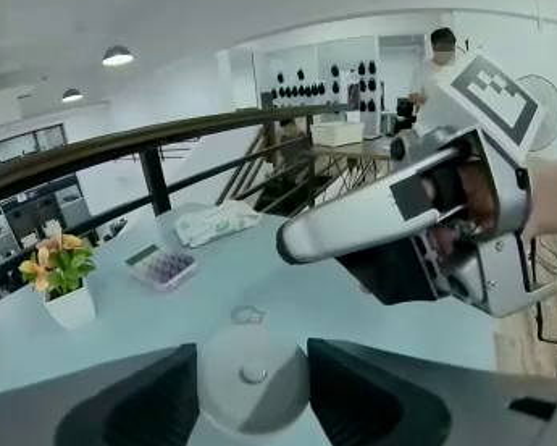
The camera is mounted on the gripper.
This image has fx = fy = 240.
closest to lens, the spot at (121, 306) or the small round white tape measure at (249, 396) ... The small round white tape measure at (249, 396)
the spot at (293, 401) distance from lens ... 8 centimeters
camera depth of the spot at (91, 102) ... 470 centimeters
3D dist the small round white tape measure at (249, 396) to the spot at (78, 62) ... 615 centimeters
farther object (the spot at (299, 372) | the spot at (138, 28)) ... The spot at (138, 28)
the spot at (78, 62) z-depth ... 340 centimeters
point-to-point distance the spot at (242, 123)–the spot at (121, 306) ... 97 centimeters
the spot at (242, 123) distance to camera ... 109 centimeters
